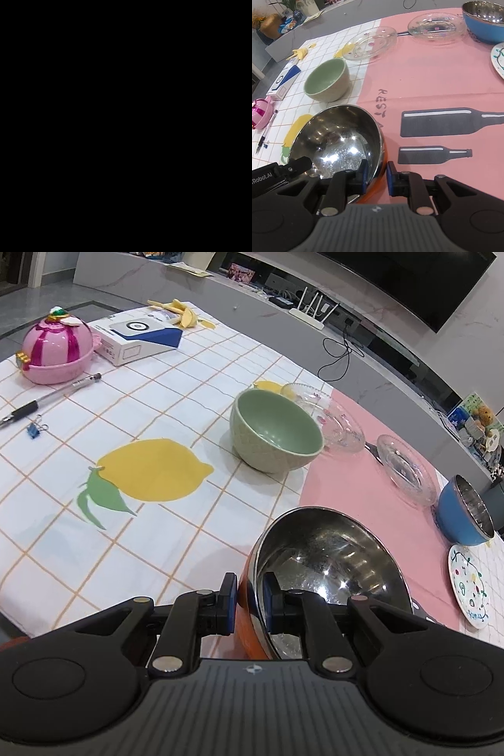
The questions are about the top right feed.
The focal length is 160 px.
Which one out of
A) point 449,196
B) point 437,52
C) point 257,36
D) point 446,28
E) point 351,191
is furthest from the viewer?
point 257,36

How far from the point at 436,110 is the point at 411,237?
21.5 centimetres

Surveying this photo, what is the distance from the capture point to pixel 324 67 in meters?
0.322

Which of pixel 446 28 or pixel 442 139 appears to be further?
pixel 446 28

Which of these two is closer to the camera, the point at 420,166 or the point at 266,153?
the point at 420,166

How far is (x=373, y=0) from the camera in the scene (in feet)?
3.658

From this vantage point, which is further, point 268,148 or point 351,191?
point 268,148

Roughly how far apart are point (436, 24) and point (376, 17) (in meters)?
1.210

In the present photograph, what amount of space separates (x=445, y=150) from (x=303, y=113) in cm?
30.3

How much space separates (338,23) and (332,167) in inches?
64.27

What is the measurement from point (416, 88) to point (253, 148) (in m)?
0.458

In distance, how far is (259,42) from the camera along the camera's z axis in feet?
5.373

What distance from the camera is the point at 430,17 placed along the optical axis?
1.196 feet

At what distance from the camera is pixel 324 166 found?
0.193m

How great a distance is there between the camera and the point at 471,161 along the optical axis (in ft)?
0.591

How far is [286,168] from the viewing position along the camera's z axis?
127 millimetres

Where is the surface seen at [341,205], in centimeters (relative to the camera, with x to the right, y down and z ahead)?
(-1.5, 3.3, 6.0)

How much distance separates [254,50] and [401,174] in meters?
2.584

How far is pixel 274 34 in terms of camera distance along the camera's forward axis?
1499 mm

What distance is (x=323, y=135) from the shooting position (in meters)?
0.204

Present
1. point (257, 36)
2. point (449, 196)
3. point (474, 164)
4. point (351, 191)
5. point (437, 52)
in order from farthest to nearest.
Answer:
1. point (257, 36)
2. point (437, 52)
3. point (474, 164)
4. point (351, 191)
5. point (449, 196)

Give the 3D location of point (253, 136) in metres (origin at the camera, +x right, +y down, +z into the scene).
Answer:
(-0.393, 0.032, 0.402)

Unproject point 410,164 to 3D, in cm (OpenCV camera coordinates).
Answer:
(4.3, 5.0, 20.9)
